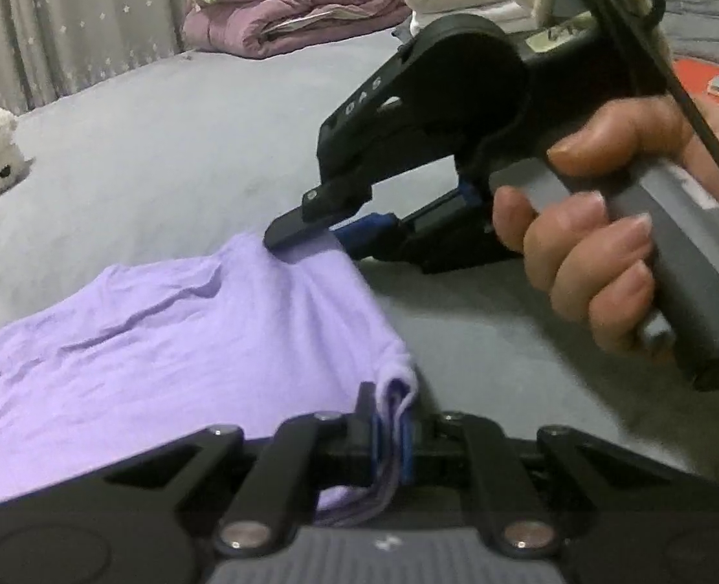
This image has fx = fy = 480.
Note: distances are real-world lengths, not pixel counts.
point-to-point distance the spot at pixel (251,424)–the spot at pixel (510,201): 124 millimetres
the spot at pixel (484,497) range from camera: 69 millimetres
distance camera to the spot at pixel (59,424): 174 millimetres
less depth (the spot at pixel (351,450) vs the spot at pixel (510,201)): The spot at pixel (351,450)
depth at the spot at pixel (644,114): 128 millimetres
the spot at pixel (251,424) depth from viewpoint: 170 millimetres
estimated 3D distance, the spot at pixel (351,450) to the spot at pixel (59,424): 149 millimetres
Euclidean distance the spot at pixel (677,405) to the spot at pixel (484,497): 124 millimetres
